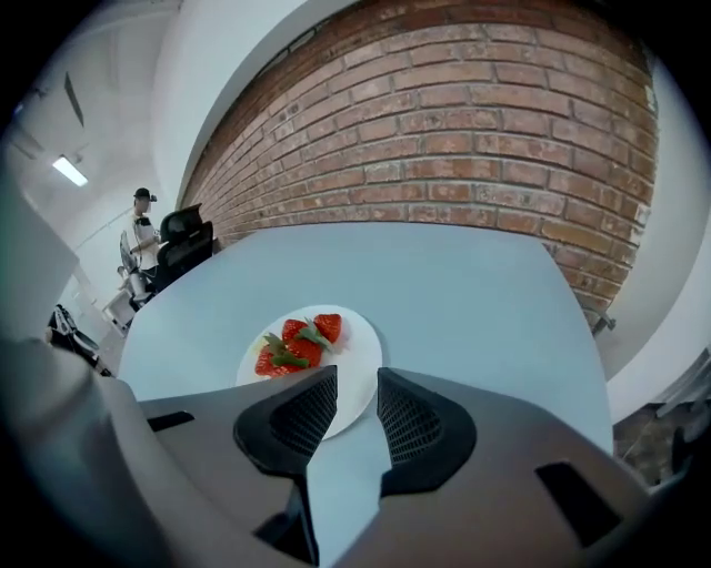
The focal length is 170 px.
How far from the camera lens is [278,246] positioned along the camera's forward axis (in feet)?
1.665

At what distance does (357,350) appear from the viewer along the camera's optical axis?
16.1 centimetres

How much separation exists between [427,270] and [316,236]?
0.364 meters

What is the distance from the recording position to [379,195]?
45.4cm

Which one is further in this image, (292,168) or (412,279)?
(292,168)

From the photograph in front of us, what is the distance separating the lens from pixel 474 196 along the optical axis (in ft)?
1.066

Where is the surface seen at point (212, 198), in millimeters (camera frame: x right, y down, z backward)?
(-1197, -720, -1036)

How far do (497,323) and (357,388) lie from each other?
0.166 metres

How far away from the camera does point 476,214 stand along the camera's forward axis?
34.6 centimetres

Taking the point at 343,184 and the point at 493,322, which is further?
the point at 343,184

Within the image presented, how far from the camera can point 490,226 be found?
0.341 metres

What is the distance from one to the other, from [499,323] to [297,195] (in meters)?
0.730

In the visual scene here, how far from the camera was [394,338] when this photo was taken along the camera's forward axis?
0.562 feet

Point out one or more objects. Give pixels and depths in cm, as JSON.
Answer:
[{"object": "plate", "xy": [353, 372], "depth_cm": 14.2}]

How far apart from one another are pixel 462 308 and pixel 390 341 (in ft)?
0.322

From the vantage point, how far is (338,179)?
48.5 cm

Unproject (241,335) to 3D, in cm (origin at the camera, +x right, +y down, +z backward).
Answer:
(-16.9, 7.5, -21.1)

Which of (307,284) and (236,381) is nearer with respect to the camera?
(236,381)
